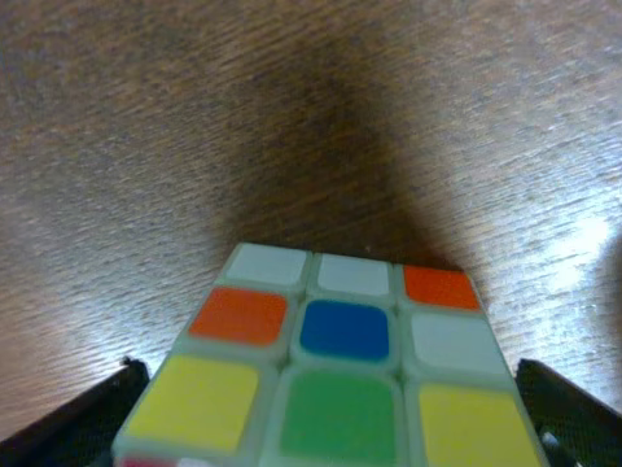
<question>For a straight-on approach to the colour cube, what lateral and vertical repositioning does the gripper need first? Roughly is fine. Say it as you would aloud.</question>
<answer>right zero centimetres, up two centimetres</answer>
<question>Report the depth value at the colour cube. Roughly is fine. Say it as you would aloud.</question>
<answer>seven centimetres</answer>
